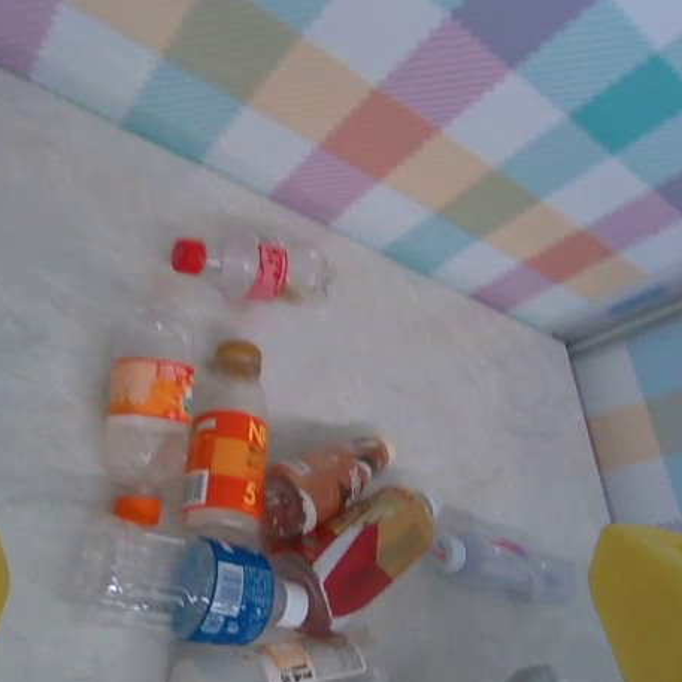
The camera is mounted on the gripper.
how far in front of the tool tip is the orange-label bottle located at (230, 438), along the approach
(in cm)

28

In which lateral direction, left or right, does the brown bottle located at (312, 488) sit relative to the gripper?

right

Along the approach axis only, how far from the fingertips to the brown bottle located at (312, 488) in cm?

27

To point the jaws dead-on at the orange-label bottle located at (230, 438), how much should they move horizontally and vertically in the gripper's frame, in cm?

4 left and 18 down

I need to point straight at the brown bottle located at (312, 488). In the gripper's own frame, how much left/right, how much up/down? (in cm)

1 right and 22 down

